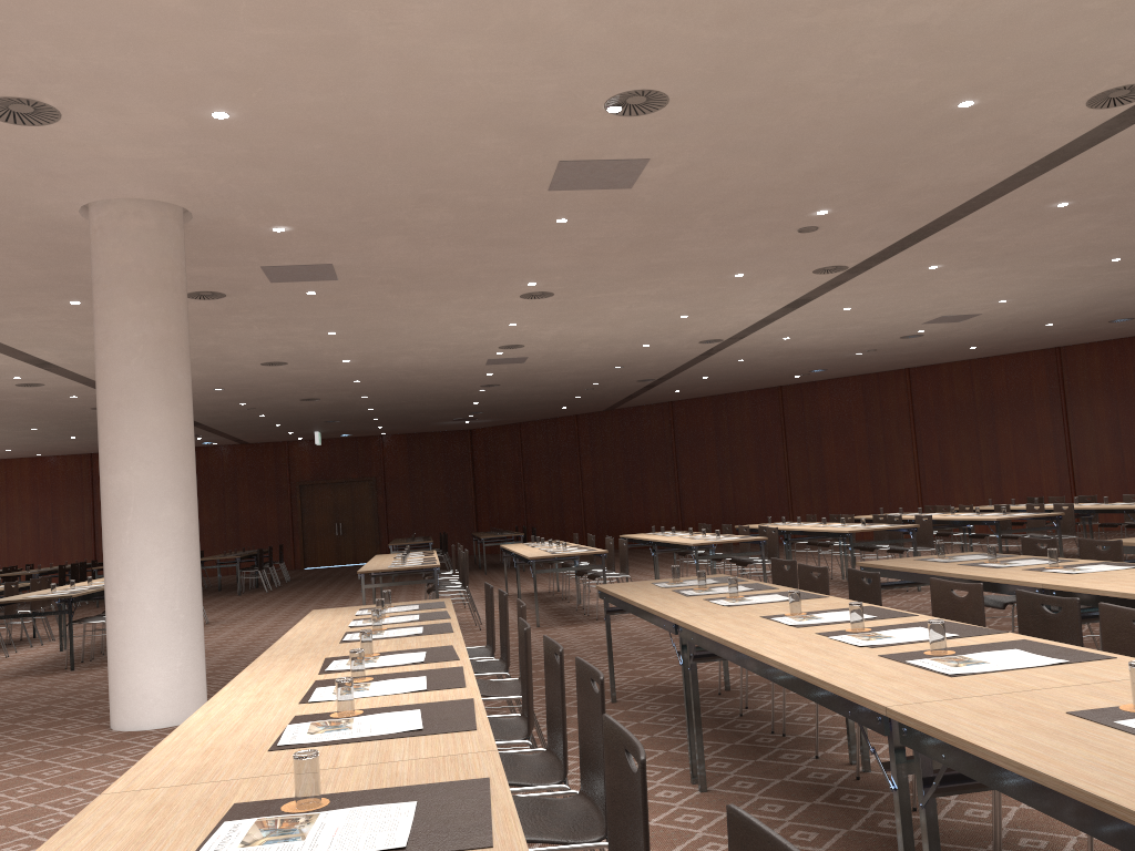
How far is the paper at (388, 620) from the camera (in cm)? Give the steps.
Endpoints: (349, 623), (419, 617)
True span ≈ 41.5 cm
Span in the image = sqrt((419 - 349)^2 + (623 - 617)^2) = 70 px
Focal length ≈ 980 px
Depth = focal length * true span / span in the image = 980 * 41.5 / 70 = 581.0 cm
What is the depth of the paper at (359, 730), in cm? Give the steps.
Endpoints: (280, 736), (422, 719)
True span ≈ 41.7 cm
Span in the image = sqrt((422 - 280)^2 + (736 - 719)^2) = 143 px
Depth = focal length * true span / span in the image = 980 * 41.7 / 143 = 285.8 cm
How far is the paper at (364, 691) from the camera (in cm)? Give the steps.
Endpoints: (310, 695), (427, 682)
True span ≈ 41.7 cm
Span in the image = sqrt((427 - 310)^2 + (695 - 682)^2) = 118 px
Depth = focal length * true span / span in the image = 980 * 41.7 / 118 = 346.3 cm
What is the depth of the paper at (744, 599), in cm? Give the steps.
Endpoints: (713, 603), (787, 596)
True span ≈ 40.9 cm
Span in the image = sqrt((787 - 713)^2 + (603 - 596)^2) = 74 px
Depth = focal length * true span / span in the image = 980 * 40.9 / 74 = 541.6 cm
